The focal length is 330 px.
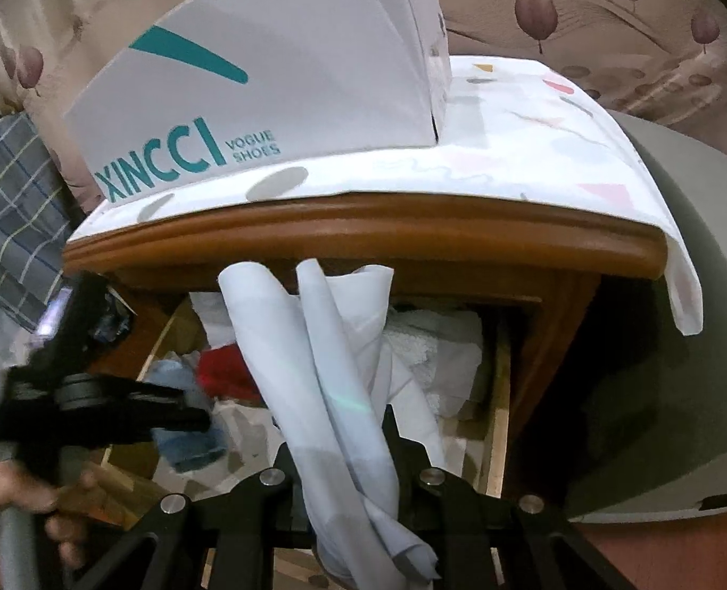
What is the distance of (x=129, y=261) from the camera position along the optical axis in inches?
7.44

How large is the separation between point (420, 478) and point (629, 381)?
28.6cm

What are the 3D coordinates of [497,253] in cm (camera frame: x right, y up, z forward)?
(5.2, 1.7, 12.1)

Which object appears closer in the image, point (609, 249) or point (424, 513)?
point (424, 513)

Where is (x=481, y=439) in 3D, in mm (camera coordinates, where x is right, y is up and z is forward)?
(108, -127, 260)

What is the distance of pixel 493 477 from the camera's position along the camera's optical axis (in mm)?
180

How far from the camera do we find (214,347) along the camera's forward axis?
371 millimetres

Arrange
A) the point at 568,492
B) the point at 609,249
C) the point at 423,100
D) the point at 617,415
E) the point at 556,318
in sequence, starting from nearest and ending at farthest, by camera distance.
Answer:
the point at 609,249
the point at 423,100
the point at 556,318
the point at 617,415
the point at 568,492

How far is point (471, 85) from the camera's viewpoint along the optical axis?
0.245 m

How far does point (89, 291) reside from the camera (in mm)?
150

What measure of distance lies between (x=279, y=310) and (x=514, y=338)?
21.4 cm

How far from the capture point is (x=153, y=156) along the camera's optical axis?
0.186 m

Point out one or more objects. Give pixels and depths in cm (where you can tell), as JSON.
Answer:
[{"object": "blue underwear", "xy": [189, 443], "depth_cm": 19.4}, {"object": "white shoe box", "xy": [258, 92], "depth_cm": 14.0}, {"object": "plaid cloth", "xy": [8, 209]}, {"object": "pale white-grey garment", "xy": [301, 352], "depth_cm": 9.0}]

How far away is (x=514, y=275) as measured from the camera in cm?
17.2

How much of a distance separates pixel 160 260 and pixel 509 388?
25.7 centimetres

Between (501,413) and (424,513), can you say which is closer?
(424,513)

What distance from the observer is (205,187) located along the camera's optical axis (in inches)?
7.07

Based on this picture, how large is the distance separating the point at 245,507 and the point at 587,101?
1.280 feet
